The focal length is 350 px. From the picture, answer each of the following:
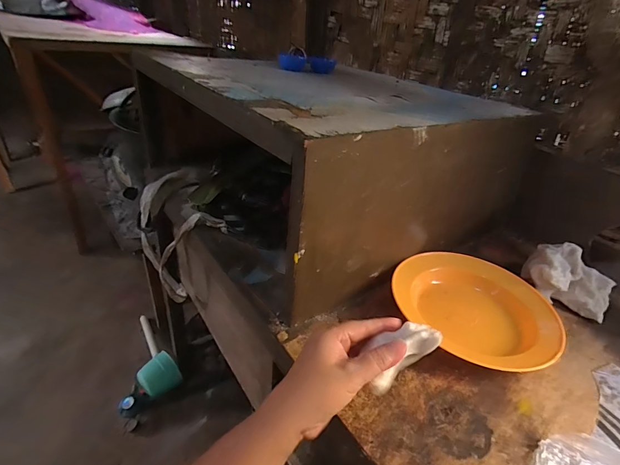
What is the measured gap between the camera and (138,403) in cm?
107.0

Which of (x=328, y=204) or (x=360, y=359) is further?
(x=328, y=204)

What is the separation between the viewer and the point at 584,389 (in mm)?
387

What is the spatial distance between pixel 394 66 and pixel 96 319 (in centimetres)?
145.9

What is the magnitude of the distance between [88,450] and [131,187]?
762 millimetres

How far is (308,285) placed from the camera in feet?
1.371

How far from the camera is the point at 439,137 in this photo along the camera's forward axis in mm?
424

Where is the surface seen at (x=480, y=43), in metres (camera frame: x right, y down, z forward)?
(0.419, -0.462, 0.819)

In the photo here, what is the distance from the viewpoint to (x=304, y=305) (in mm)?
438

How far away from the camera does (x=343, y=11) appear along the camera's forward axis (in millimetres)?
1143

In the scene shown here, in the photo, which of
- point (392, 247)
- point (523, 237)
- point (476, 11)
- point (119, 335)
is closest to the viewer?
point (392, 247)

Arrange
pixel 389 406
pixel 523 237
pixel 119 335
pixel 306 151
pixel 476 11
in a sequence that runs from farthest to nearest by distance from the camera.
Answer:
1. pixel 119 335
2. pixel 476 11
3. pixel 523 237
4. pixel 389 406
5. pixel 306 151

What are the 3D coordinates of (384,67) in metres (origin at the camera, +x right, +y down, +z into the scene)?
(0.239, -0.523, 1.082)

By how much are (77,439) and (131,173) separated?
0.797 meters

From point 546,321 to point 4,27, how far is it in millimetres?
1964

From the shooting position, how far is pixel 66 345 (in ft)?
4.320

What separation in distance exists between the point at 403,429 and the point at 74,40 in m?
1.963

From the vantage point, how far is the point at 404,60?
995mm

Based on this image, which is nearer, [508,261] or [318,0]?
[508,261]

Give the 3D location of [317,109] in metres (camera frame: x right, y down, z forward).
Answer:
(0.011, -0.153, 0.430)

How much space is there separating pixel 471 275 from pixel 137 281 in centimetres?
150.5

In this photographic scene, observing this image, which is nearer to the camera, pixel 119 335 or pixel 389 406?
pixel 389 406

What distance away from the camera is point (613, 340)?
1.499ft
